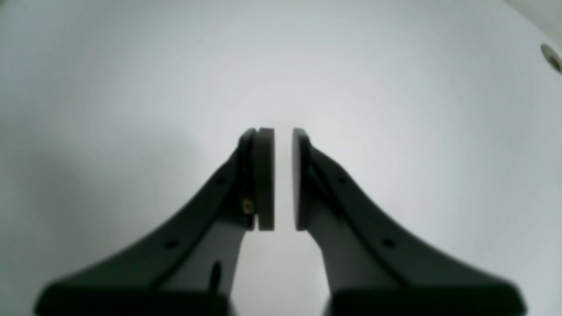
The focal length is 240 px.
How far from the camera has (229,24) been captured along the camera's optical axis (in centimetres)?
25.0

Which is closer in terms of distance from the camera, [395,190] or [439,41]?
[395,190]

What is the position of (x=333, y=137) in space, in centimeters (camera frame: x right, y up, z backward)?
(4.8, 2.0, -22.6)

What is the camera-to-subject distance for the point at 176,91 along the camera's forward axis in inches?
8.44

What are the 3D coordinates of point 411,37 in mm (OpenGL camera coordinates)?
(159, 149, -294)

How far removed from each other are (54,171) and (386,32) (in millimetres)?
354

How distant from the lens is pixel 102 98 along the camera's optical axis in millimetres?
201

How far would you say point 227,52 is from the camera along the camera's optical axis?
238 millimetres

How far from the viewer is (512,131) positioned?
0.891ft

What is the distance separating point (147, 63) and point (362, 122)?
210mm

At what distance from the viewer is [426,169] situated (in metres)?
0.23

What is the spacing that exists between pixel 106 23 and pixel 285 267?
273 millimetres

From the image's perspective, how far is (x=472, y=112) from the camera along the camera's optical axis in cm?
27.0

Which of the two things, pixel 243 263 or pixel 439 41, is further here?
pixel 439 41

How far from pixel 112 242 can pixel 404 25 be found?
37.7 cm

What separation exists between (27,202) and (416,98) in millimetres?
353

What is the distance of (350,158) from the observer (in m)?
0.22

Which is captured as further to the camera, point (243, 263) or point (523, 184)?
point (523, 184)

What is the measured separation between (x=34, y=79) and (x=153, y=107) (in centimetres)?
9.8

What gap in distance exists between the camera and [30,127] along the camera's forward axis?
18.4 cm

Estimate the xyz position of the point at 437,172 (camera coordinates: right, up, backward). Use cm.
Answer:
(15.2, -1.4, -23.3)
